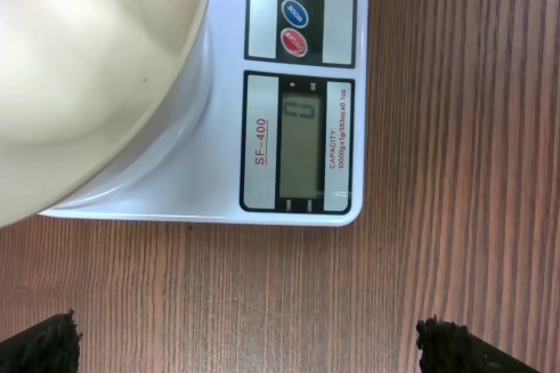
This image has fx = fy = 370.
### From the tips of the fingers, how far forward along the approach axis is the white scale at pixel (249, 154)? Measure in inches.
3.9

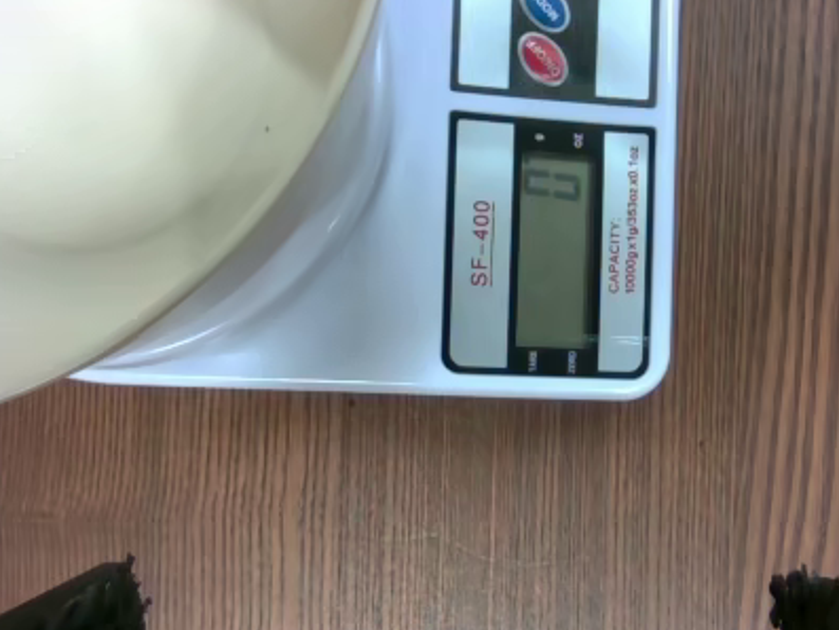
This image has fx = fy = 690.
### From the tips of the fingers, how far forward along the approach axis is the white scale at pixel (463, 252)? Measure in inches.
4.0

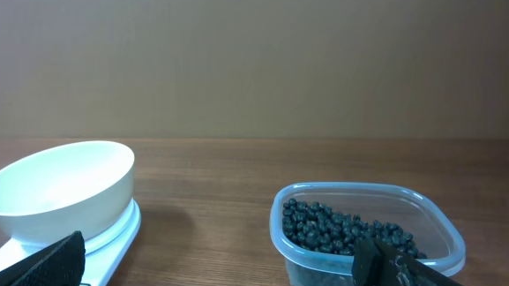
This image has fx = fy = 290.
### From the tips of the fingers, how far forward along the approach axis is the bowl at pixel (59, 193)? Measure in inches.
10.0

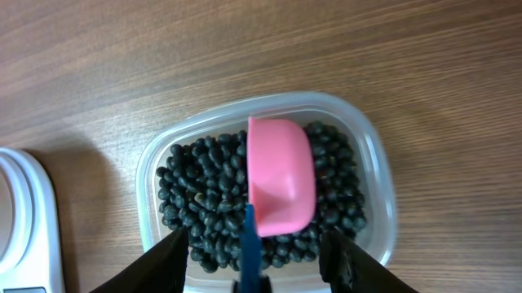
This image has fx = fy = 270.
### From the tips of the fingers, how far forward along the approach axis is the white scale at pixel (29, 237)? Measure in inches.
5.4

